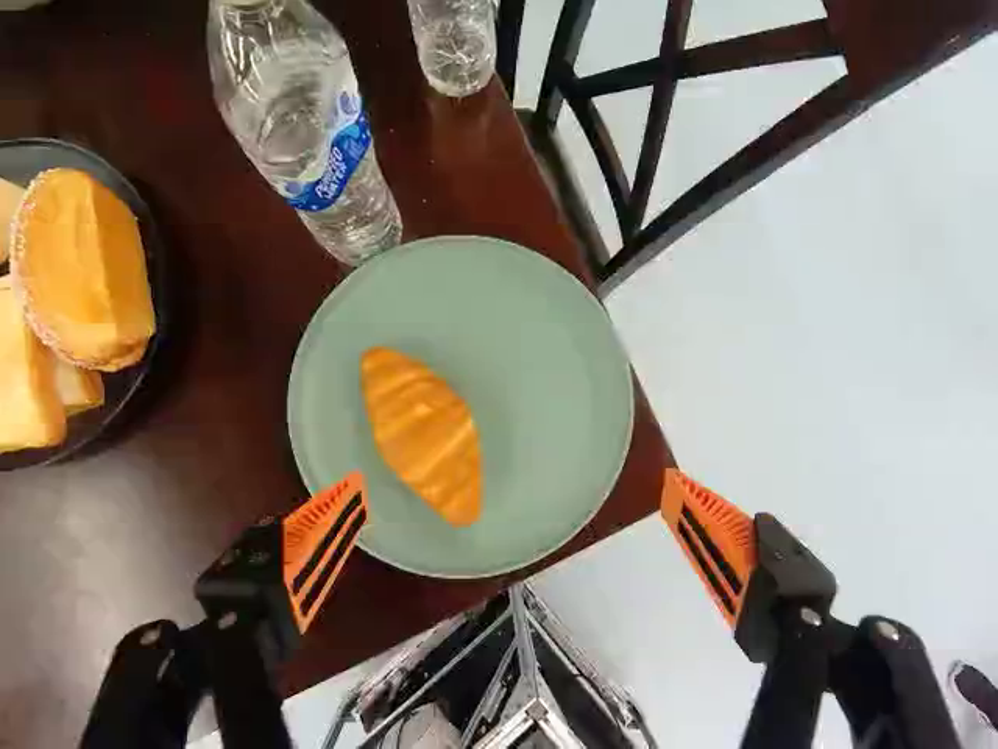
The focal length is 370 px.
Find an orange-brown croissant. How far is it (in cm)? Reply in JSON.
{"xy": [421, 434], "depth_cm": 25.0}
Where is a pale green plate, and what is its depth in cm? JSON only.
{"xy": [548, 344], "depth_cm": 29.4}
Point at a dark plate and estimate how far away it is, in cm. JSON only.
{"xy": [153, 256], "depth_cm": 27.8}
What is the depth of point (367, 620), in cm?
28.1
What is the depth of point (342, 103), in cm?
18.1
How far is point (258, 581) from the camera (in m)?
0.110
